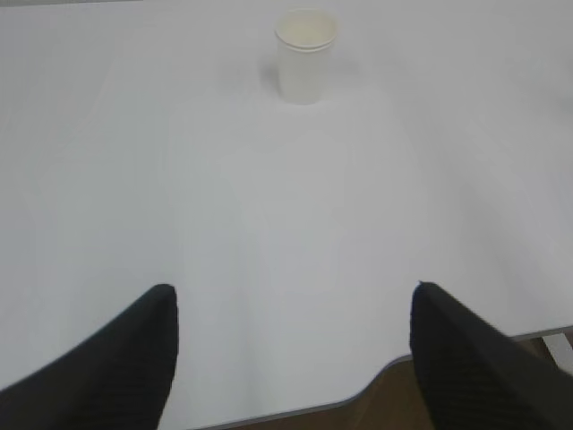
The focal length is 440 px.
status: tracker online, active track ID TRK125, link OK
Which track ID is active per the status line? TRK125
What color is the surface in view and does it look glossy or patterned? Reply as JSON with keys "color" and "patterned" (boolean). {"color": "white", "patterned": false}
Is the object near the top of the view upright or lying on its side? It's standing upright.
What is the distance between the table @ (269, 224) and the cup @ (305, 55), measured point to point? Estimated: 18.7 cm.
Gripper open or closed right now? The gripper is open, with its two dark fingers spread apart.
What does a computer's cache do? It keeps frequently used data close at hand so it can be accessed faster.
